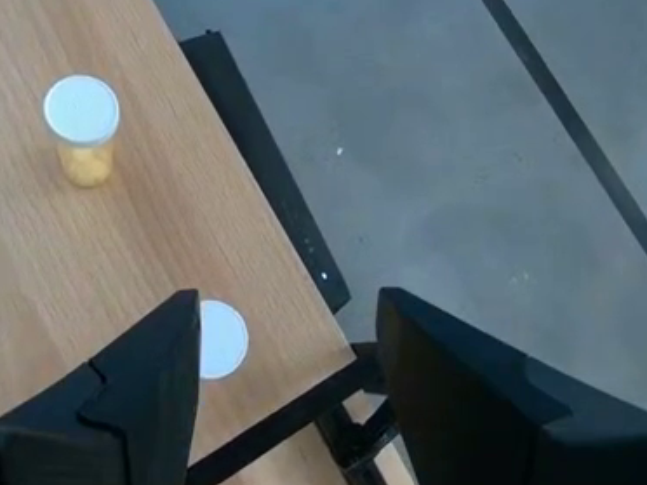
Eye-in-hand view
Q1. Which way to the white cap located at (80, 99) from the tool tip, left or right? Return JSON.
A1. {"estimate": "left"}

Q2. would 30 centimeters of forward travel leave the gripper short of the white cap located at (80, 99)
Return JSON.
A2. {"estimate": false}

